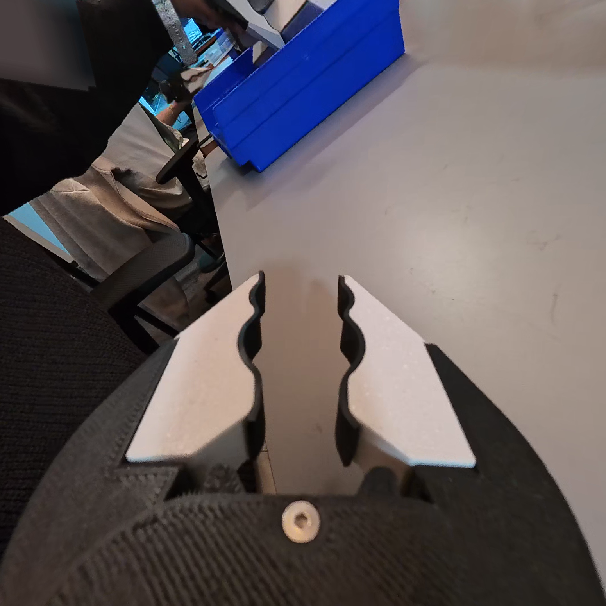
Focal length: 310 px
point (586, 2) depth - 29.4 cm
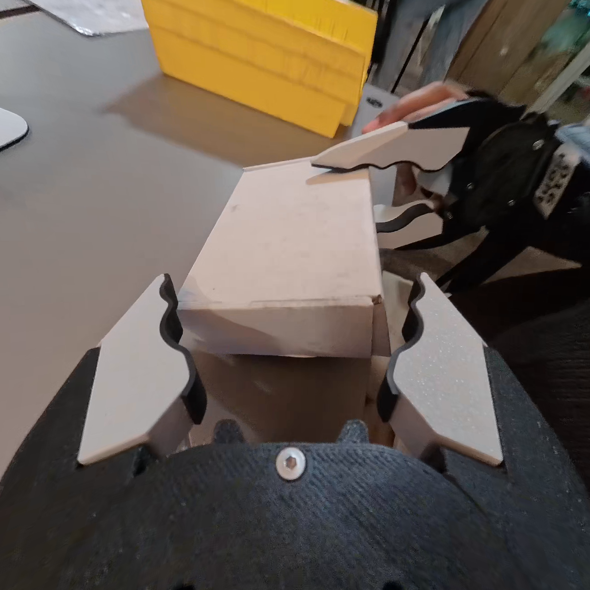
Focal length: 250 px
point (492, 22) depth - 272.1 cm
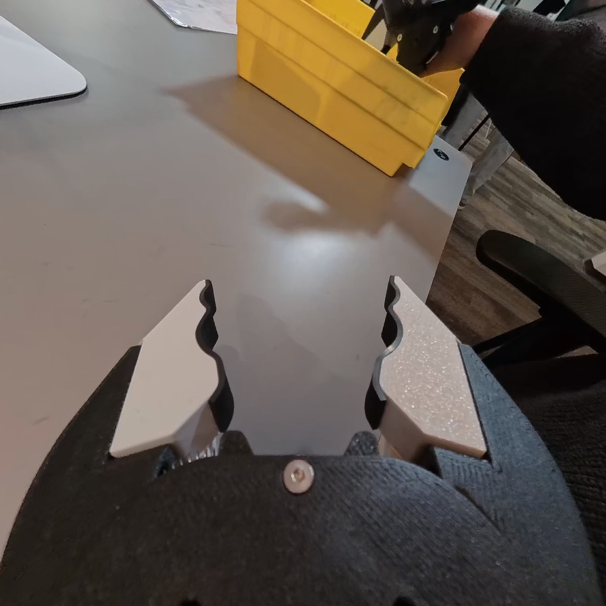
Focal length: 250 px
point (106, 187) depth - 19.7 cm
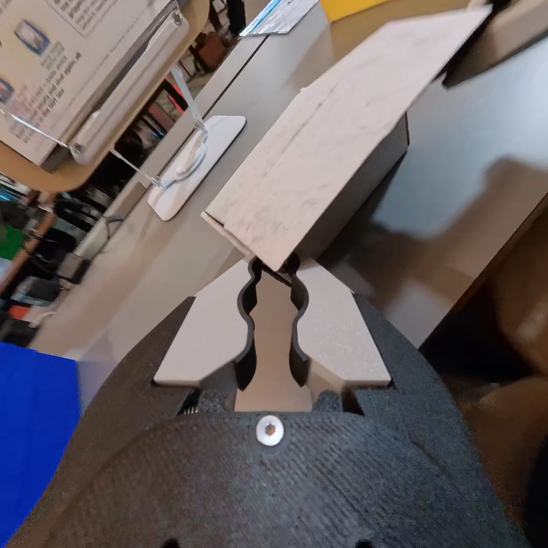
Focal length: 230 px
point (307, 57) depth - 36.4 cm
